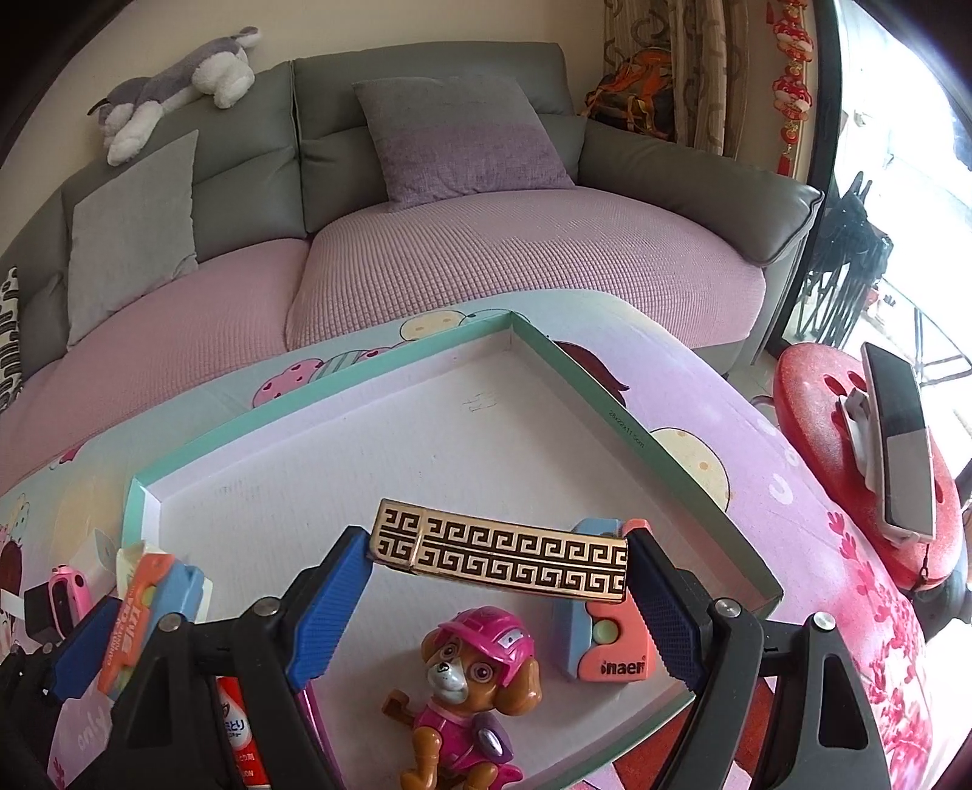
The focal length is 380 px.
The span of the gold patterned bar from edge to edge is 0.019 meters.
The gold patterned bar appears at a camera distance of 0.106 meters.
